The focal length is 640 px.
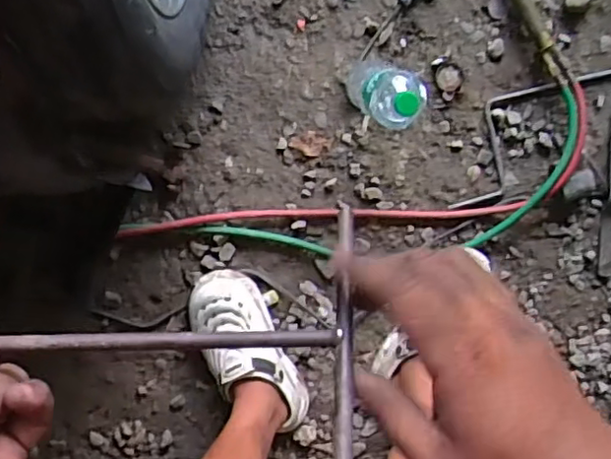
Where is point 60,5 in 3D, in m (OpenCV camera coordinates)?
(-0.191, -0.175, 0.511)

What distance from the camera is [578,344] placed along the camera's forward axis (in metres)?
1.074

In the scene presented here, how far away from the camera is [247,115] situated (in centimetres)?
104.4

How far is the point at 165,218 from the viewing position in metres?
1.071

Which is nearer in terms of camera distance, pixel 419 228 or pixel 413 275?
pixel 413 275

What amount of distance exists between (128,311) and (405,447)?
2.863 feet

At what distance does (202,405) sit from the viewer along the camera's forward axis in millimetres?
1127

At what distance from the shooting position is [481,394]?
0.282 metres

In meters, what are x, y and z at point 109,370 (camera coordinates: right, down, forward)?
(-0.335, 0.242, 1.118)

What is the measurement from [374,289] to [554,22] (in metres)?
0.833

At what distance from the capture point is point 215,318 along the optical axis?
1027 millimetres

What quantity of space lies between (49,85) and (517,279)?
79.2 cm

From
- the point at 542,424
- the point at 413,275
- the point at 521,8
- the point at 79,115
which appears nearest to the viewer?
the point at 542,424

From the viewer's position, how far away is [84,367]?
3.650 feet

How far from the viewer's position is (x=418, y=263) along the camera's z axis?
1.064 feet

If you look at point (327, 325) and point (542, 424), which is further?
point (327, 325)

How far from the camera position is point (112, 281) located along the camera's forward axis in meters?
1.091

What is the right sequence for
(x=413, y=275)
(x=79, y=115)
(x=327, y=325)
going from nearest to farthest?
(x=413, y=275)
(x=79, y=115)
(x=327, y=325)

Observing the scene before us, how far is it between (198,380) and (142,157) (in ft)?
1.311

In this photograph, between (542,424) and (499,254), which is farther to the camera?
(499,254)

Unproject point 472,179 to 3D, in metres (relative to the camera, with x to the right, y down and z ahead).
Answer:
(0.274, -0.081, 1.034)

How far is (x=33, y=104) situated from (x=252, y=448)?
1.901 ft

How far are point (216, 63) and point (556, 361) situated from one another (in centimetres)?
84.4
